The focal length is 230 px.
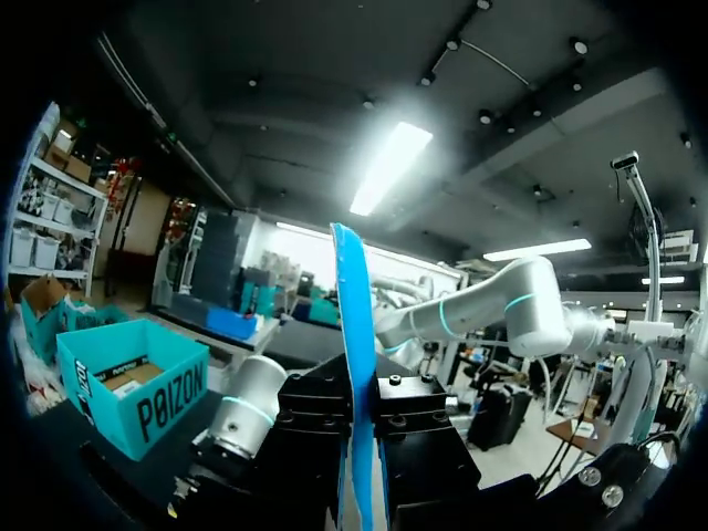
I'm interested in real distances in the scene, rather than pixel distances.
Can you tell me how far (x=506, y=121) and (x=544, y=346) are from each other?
2.02 meters

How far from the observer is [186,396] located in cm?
42.8

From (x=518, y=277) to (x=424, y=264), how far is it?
162.12 inches

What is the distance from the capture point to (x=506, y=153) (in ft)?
4.89

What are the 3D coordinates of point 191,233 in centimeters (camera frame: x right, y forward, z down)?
(-281.9, 313.5, -63.9)

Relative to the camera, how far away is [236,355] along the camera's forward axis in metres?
1.17

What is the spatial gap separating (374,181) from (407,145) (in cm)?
74.5

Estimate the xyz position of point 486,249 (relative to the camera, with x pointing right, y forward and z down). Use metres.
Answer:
(2.463, 4.122, -0.446)

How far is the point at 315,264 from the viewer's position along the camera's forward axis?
14.676 ft

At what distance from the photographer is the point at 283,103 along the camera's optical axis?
74.81 inches

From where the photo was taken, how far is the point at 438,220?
367.8 cm

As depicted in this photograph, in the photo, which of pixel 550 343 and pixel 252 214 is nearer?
pixel 550 343

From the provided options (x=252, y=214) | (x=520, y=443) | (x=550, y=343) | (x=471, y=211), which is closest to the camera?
(x=550, y=343)

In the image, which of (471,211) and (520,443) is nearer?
(520,443)

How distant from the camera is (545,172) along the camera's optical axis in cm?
178.1

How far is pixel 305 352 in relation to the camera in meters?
1.40

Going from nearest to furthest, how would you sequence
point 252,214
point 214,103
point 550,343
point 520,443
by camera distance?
point 550,343 < point 520,443 < point 214,103 < point 252,214

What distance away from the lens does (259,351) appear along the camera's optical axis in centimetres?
124.4

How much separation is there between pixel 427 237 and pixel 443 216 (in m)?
0.96

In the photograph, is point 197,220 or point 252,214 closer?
point 197,220

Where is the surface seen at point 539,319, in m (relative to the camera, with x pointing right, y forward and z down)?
(0.303, 0.307, 0.080)

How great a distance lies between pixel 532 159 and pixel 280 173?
3.56 meters

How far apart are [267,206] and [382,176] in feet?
9.18
